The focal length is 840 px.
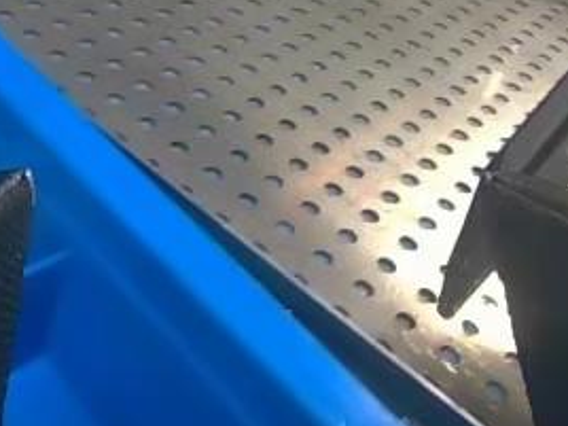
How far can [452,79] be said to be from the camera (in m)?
0.363

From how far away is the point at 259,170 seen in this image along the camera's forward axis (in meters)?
0.275

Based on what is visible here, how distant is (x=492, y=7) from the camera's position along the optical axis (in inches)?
17.18

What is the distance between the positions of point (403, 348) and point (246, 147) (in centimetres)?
8.6

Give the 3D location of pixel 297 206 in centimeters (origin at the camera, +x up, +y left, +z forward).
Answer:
(0.2, -0.4, 26.8)

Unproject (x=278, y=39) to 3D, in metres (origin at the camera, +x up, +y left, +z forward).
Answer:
(0.072, 0.002, 0.343)

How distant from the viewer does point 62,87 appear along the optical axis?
273 mm

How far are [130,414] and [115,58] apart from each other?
0.511ft

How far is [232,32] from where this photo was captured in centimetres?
33.4

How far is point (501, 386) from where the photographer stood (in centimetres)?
23.7

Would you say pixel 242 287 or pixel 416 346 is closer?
pixel 242 287

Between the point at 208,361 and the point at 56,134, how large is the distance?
2.32 inches

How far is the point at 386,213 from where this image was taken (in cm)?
28.1

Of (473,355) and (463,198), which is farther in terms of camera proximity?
(463,198)

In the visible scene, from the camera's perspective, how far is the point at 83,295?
0.178m

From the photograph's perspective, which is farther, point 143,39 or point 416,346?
point 143,39

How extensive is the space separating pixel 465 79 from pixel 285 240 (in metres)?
0.154

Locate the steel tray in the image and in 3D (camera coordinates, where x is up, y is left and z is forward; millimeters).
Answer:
[287, 1], at (96, -2, 370)
